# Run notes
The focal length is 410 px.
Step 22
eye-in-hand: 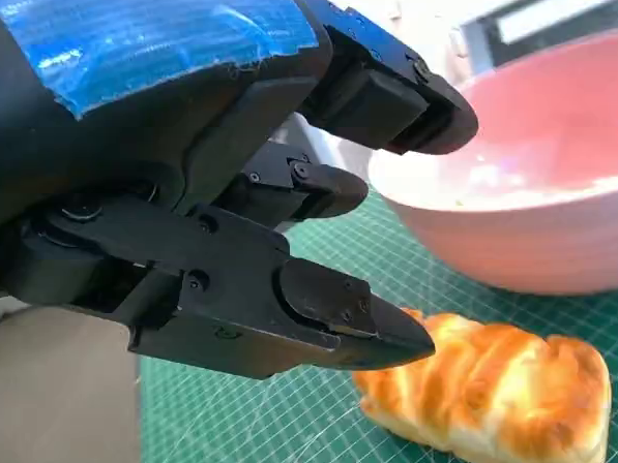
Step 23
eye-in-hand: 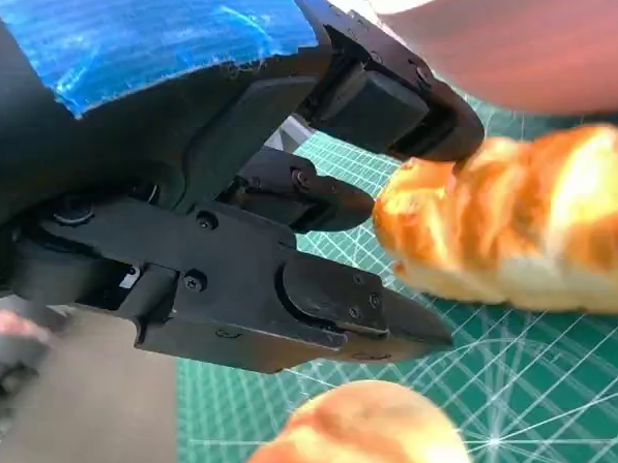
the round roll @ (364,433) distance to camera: 104 mm
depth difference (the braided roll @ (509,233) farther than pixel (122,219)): 59 mm
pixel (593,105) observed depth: 155 mm
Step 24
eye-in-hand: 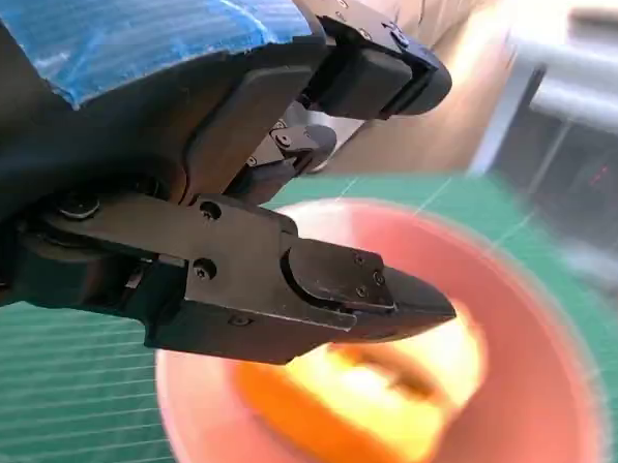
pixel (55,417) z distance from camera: 240 mm
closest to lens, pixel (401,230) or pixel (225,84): Pixel (225,84)
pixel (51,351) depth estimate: 270 mm
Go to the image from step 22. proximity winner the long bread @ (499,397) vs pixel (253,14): Pixel (253,14)
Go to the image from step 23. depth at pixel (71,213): 61 mm
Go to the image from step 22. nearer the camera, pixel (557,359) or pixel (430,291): Pixel (557,359)
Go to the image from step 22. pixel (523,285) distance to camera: 210 mm
